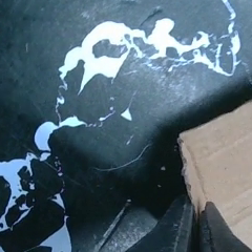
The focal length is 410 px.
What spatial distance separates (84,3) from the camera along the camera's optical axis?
0.141 metres

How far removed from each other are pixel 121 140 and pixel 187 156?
0.025m

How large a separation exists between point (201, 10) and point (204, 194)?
2.71 inches

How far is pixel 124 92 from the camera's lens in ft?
0.487

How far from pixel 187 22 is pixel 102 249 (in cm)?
9.0

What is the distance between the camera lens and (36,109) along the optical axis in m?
0.143

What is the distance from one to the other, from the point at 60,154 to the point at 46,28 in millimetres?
42

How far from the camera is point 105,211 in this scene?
0.507ft

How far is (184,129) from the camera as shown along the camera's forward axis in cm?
15.6

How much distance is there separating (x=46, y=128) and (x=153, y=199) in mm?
48

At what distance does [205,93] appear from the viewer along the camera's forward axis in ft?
0.508

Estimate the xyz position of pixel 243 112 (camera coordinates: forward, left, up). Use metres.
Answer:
(0.153, -0.044, 0.005)

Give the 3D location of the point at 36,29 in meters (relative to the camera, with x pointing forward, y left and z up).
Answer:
(0.139, 0.028, 0.030)

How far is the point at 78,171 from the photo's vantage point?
15.0 cm

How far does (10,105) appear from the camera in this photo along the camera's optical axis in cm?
14.2

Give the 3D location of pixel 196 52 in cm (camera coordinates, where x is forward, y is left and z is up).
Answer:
(15.1, -2.6, 2.7)

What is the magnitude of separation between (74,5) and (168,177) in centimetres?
6.9

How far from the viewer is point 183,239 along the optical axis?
101mm
